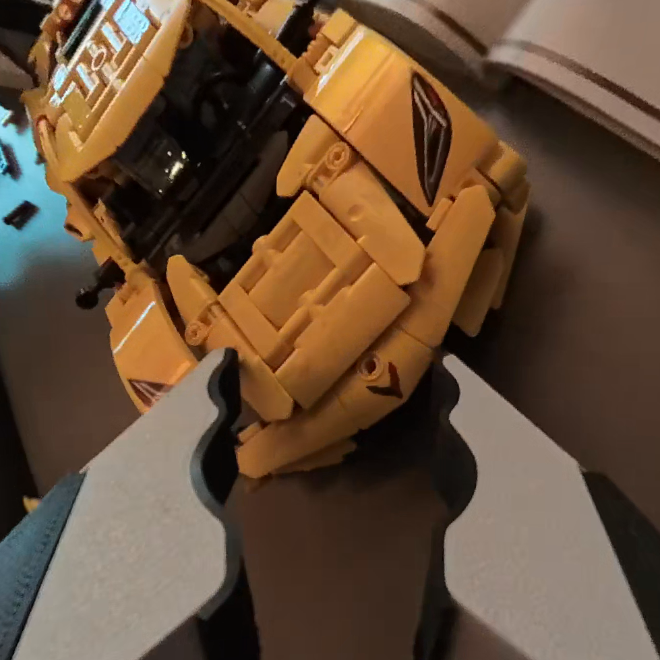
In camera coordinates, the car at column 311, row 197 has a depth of 6.0 inches.
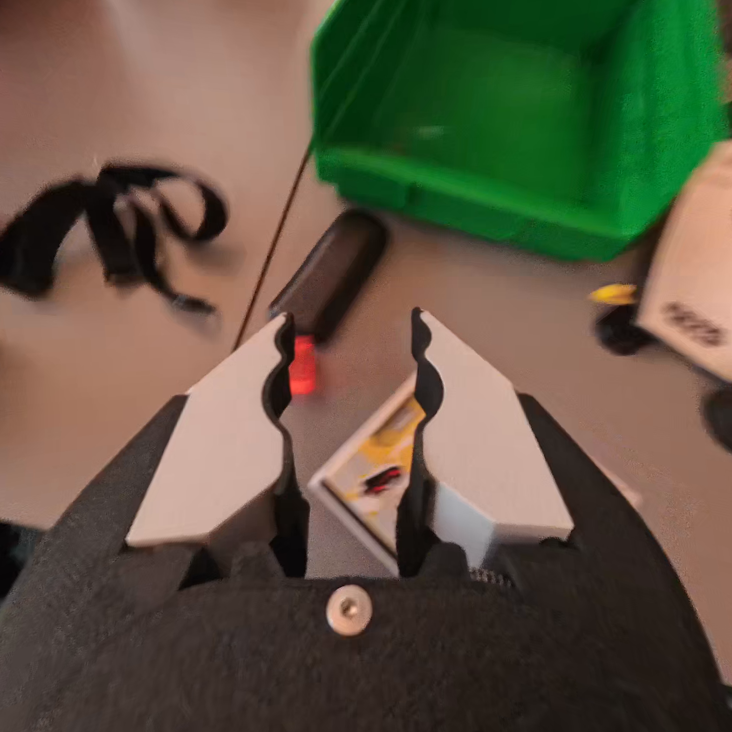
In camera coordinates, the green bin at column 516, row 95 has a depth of 12.9 inches.
